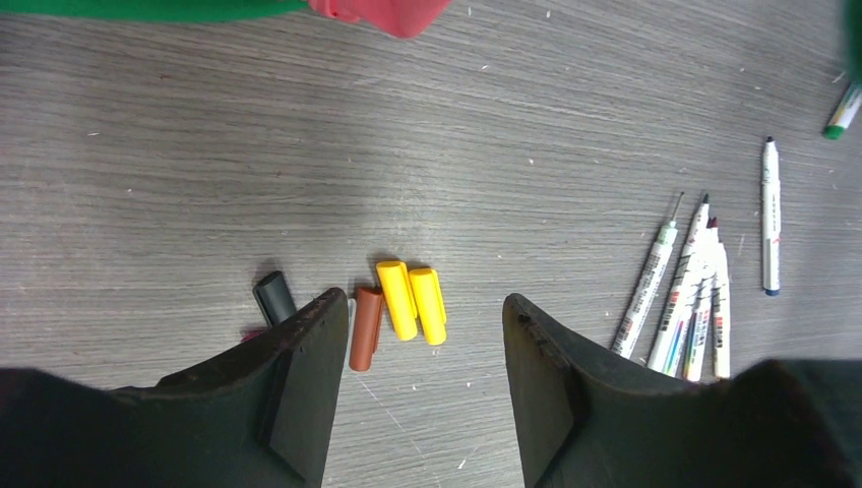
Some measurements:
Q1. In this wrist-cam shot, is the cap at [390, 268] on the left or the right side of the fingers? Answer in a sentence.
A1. Horizontally, the cap at [390, 268] is offset from the gripper to the left.

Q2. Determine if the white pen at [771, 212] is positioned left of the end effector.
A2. No.

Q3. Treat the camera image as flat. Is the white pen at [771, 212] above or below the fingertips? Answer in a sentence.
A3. In the camera image, the white pen at [771, 212] is above the fingertips.

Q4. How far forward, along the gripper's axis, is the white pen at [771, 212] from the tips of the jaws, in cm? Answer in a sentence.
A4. Moving straight along its axis, the tool tip reaches the level of the white pen at [771, 212] after 13.9 centimetres.

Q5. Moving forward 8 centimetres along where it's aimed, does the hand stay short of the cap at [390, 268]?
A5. No.

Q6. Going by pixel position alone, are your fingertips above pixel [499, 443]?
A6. Yes.

